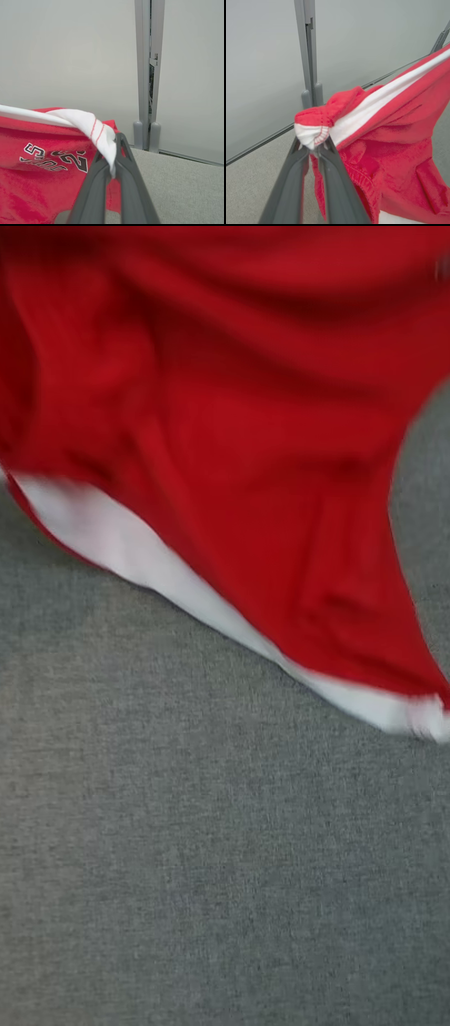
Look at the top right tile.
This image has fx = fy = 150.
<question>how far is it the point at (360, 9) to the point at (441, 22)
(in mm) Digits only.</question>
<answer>592</answer>
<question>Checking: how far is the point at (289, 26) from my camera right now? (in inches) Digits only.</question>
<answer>15.5</answer>
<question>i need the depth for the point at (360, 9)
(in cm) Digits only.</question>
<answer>51.0</answer>
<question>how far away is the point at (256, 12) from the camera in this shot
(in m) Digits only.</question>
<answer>0.317</answer>
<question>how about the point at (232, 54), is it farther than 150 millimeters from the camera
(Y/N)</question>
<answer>Y</answer>
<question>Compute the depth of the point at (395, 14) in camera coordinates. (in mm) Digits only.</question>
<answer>623</answer>
